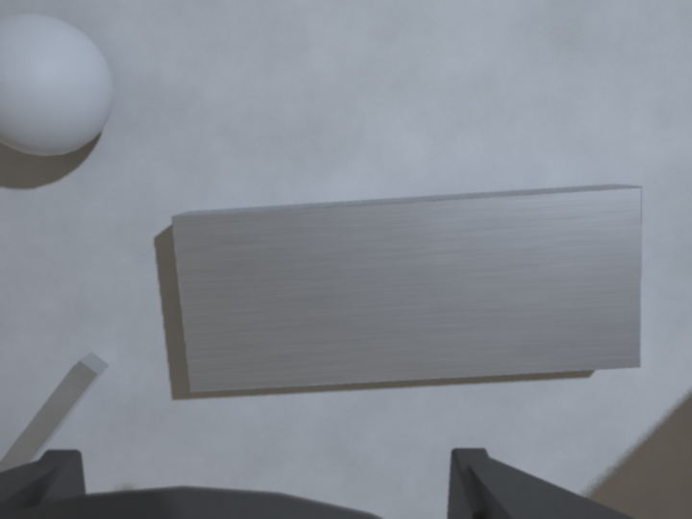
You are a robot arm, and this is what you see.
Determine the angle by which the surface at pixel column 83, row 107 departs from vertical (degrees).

roughly 27 deg

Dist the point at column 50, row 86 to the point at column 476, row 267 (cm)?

roughly 21 cm

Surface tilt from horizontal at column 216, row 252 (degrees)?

roughly 0 deg

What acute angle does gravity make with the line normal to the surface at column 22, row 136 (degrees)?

roughly 50 deg

